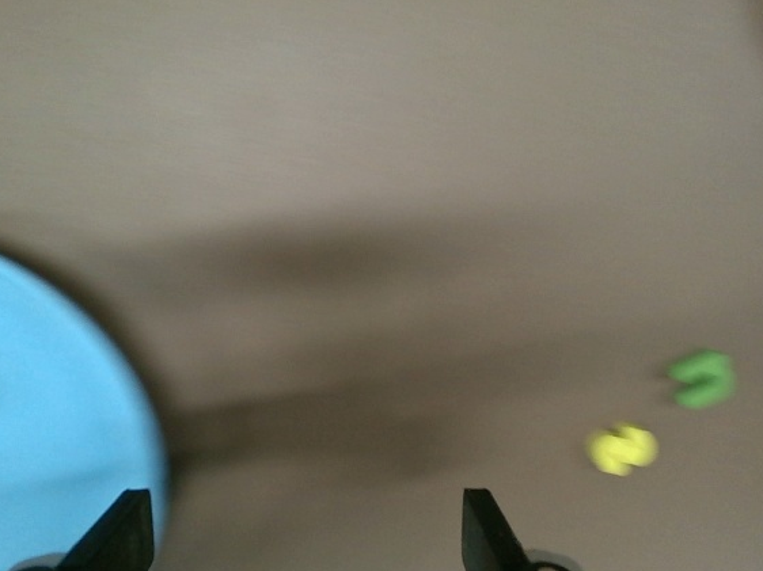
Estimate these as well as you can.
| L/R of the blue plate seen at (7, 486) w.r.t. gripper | left |
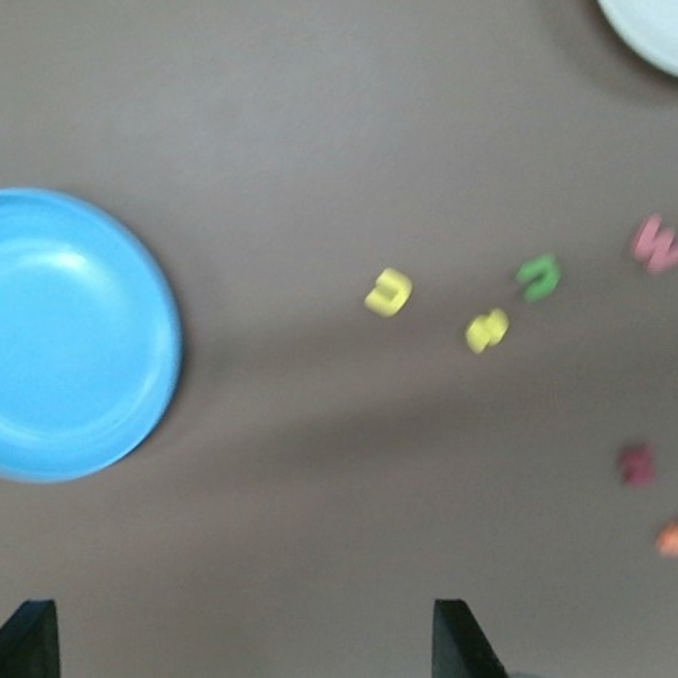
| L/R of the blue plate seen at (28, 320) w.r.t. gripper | left |
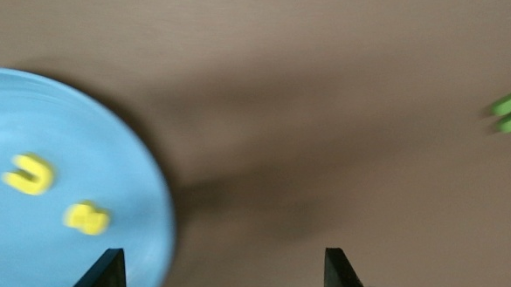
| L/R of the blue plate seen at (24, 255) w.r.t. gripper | left |
